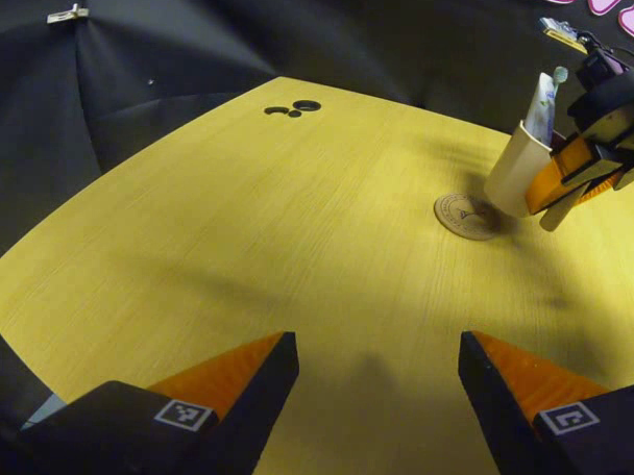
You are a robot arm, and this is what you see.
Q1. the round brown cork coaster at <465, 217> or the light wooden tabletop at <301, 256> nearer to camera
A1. The light wooden tabletop.

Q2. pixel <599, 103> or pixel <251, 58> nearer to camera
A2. Pixel <599, 103>.

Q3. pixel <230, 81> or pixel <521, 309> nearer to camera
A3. Pixel <521, 309>.

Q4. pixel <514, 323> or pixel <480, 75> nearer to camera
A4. Pixel <514, 323>.

